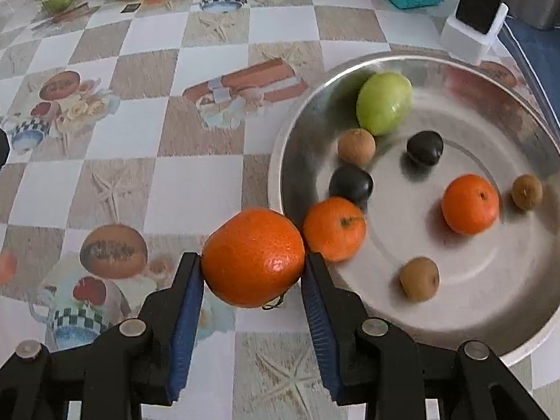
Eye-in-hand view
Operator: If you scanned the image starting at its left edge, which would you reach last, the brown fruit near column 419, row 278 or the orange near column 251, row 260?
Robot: the brown fruit
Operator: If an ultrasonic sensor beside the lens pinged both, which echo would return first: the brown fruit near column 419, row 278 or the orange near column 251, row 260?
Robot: the orange
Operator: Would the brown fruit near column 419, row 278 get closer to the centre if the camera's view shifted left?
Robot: no
